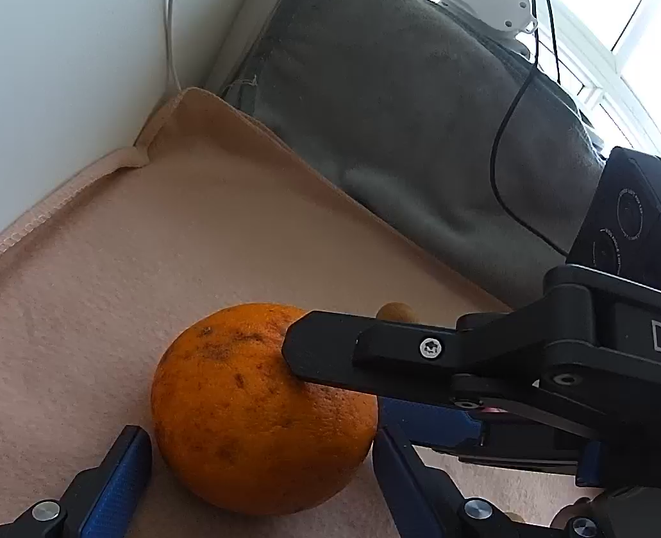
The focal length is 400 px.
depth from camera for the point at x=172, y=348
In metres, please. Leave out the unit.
0.104
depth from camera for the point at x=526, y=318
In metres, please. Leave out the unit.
0.067
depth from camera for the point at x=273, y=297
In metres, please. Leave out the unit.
0.198
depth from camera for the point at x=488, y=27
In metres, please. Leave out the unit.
0.268
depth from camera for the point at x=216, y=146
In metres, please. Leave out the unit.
0.261
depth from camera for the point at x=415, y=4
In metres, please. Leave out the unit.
0.255
